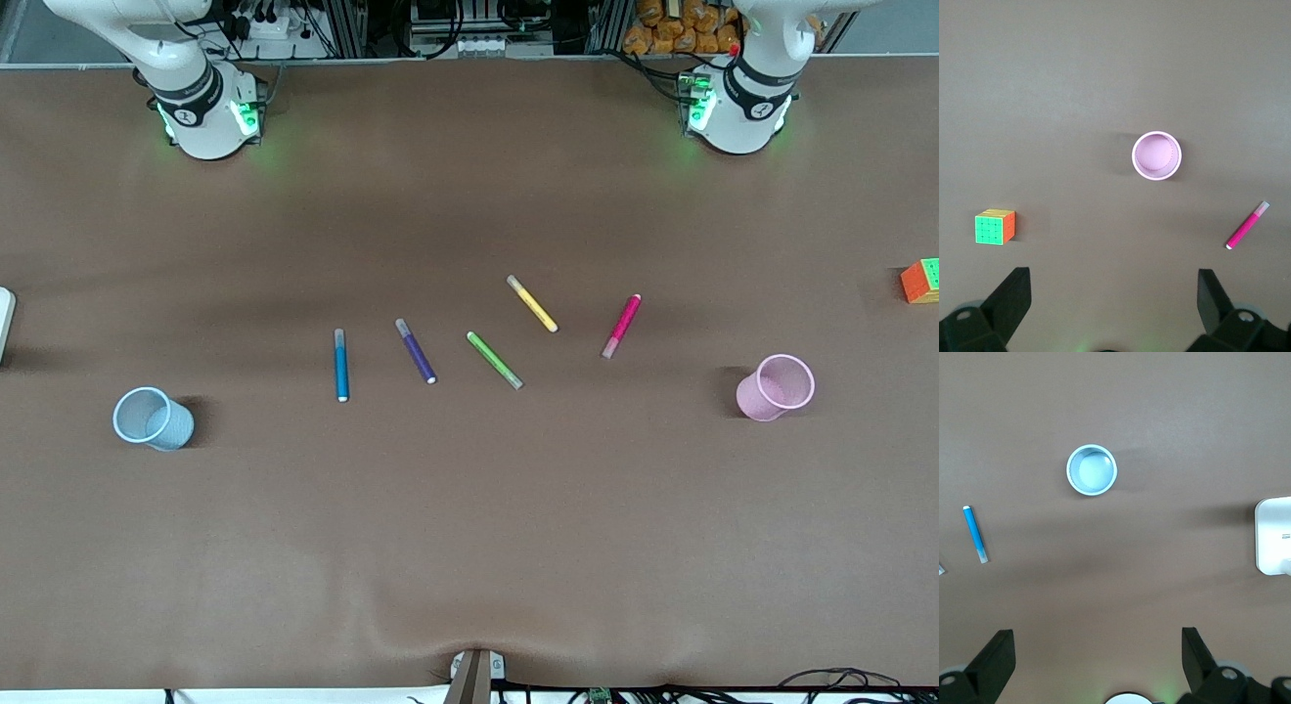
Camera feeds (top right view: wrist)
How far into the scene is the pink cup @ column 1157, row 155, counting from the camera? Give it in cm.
60.9cm.
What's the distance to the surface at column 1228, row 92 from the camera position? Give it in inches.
22.9in.
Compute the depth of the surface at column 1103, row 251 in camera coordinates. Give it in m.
0.659m.
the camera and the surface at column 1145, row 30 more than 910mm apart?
No.
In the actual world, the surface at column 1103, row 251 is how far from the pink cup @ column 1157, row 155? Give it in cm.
25.2cm.
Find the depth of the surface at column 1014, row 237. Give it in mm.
673mm.
